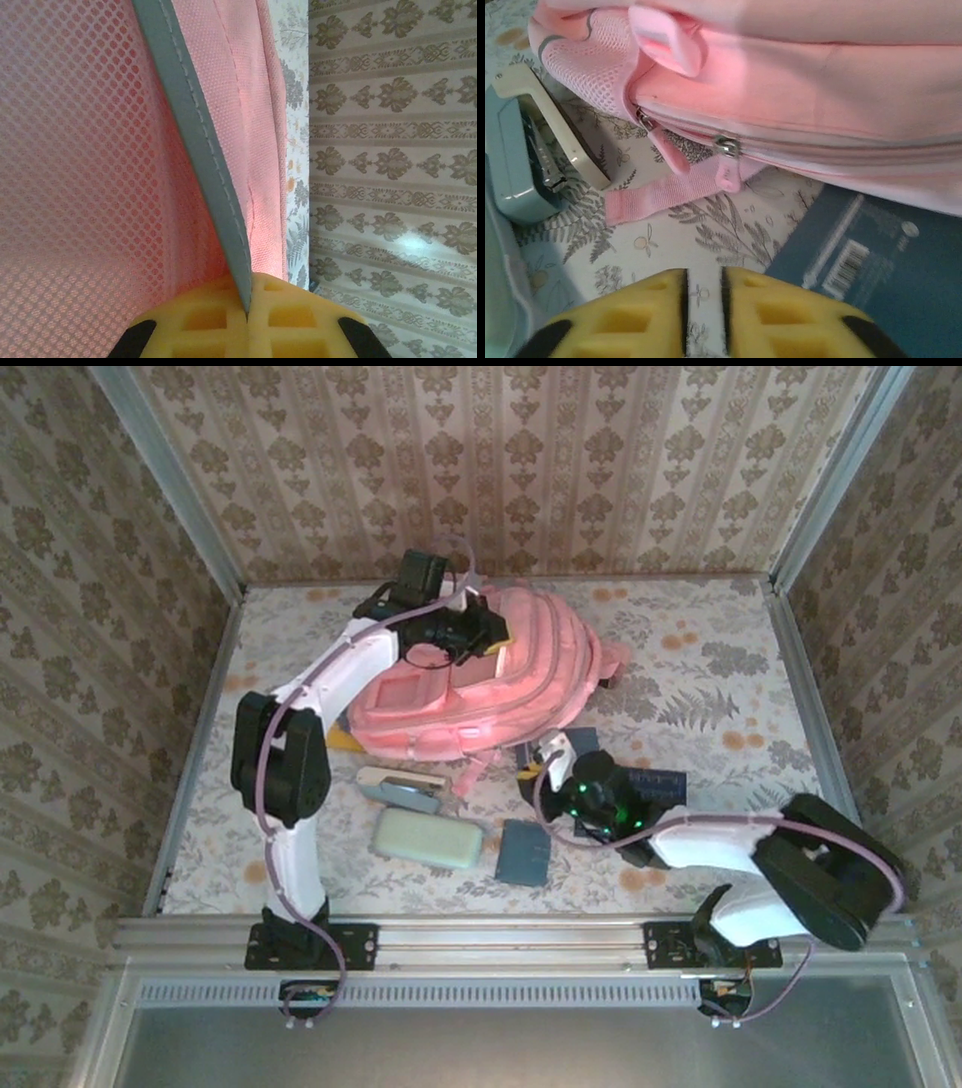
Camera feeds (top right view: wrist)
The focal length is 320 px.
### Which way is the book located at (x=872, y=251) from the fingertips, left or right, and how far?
right: 8.5 centimeters

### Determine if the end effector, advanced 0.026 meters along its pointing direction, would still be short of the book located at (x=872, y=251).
yep

